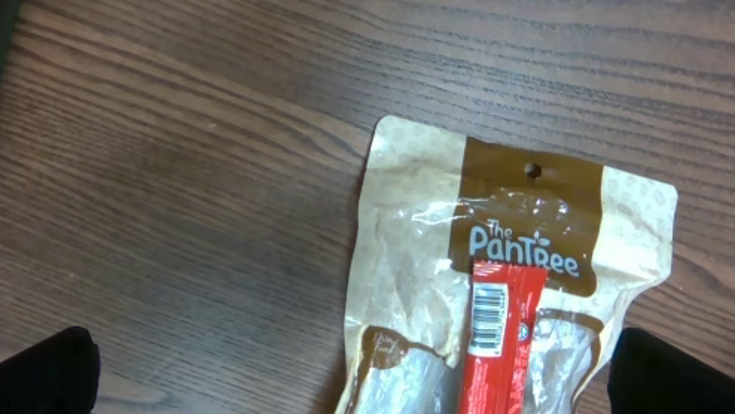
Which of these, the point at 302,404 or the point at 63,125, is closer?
the point at 63,125

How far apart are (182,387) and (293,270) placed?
86mm

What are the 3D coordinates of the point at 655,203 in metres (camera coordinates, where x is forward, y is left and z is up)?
(0.244, -0.142, 0.002)

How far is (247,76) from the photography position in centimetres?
22.3

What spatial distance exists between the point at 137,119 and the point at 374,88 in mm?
114

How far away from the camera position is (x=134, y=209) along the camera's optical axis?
0.231 meters

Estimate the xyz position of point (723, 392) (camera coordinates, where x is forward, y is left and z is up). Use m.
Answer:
(0.072, -0.051, -0.026)

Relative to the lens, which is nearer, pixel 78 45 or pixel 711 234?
pixel 78 45

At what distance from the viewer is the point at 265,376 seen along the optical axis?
0.251m

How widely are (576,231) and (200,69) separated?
192mm

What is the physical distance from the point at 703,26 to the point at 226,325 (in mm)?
276

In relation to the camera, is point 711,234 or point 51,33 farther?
point 711,234

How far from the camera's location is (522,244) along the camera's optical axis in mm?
224

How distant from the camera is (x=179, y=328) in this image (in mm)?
243

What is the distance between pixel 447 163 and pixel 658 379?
15.9 centimetres

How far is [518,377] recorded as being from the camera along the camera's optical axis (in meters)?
0.223

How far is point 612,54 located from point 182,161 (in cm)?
21.3

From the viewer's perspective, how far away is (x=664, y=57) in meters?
0.235

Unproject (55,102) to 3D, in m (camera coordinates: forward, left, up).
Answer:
(0.219, 0.148, 0.050)

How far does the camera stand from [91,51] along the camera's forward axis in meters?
0.216

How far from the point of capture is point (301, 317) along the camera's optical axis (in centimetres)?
24.6
